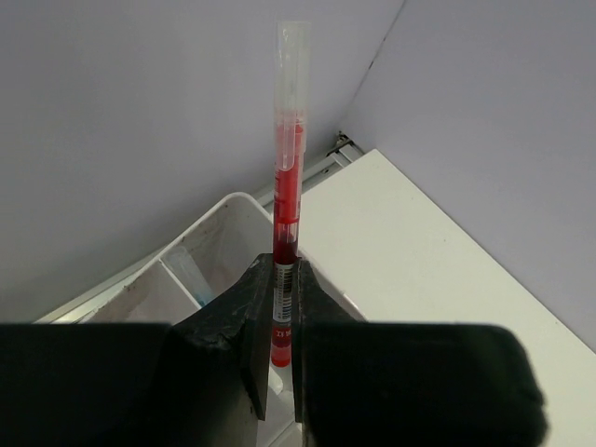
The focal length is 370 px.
d(the spot at pixel 415,198, the spot at pixel 294,285) (mm): 339
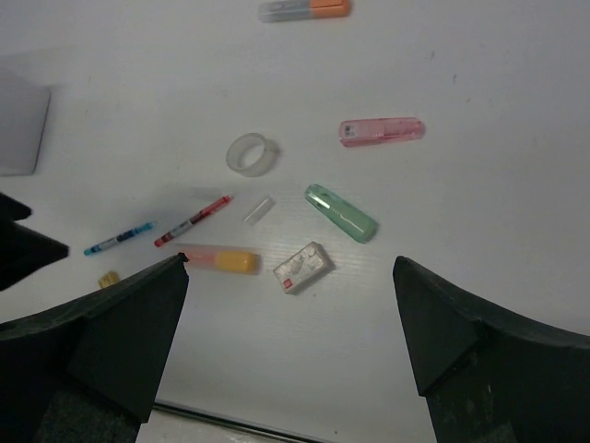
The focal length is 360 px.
d(the spot at pixel 332,31, the spot at pixel 70,114) (mm): 424
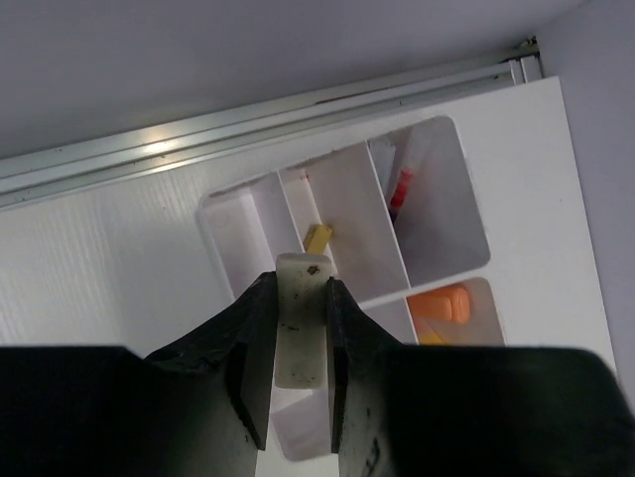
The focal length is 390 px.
d(the spot at pixel 362,47, the spot at pixel 164,138) (mm): 173
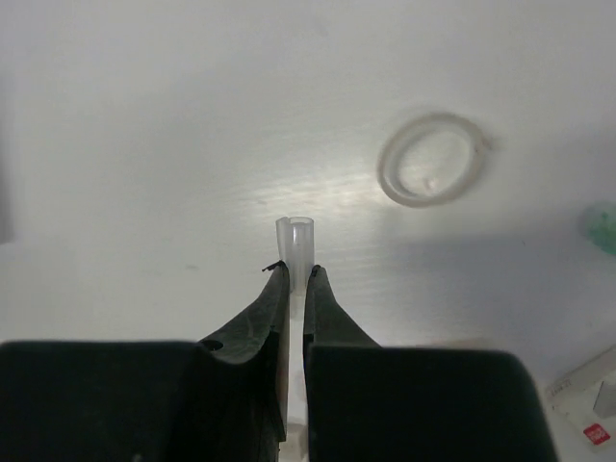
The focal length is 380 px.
d(the spot at pixel 353,300, the spot at pixel 351,296) (mm): 3
